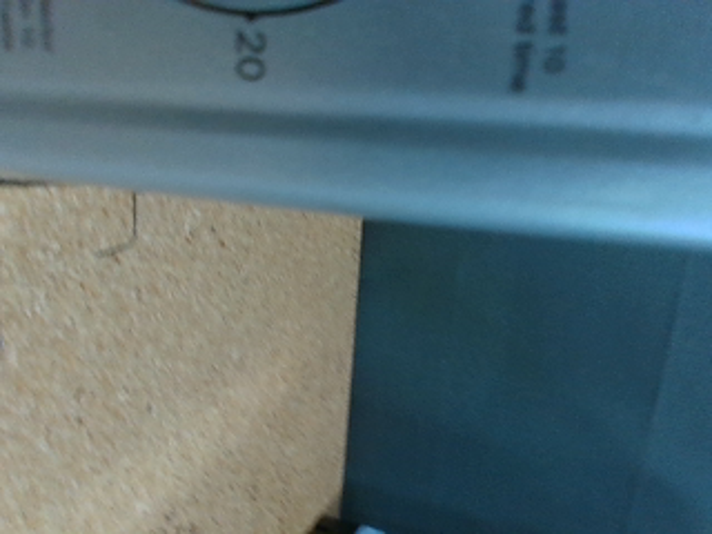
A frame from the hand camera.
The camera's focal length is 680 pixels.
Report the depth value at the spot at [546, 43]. 0.05 m
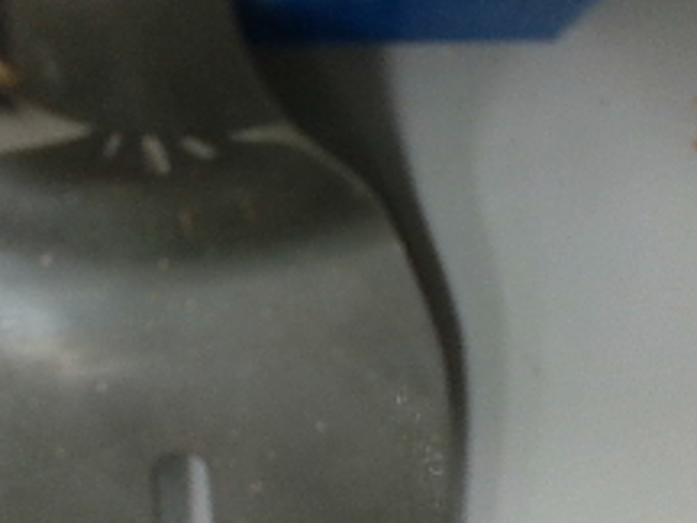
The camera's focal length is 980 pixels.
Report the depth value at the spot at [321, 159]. 0.08 m
